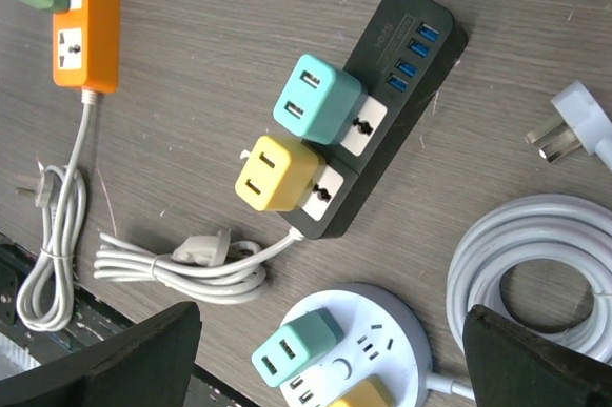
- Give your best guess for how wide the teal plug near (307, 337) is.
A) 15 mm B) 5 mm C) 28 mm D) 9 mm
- C
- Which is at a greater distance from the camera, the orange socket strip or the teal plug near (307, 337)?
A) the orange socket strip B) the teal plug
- A
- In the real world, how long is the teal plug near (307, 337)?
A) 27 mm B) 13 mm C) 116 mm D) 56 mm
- D
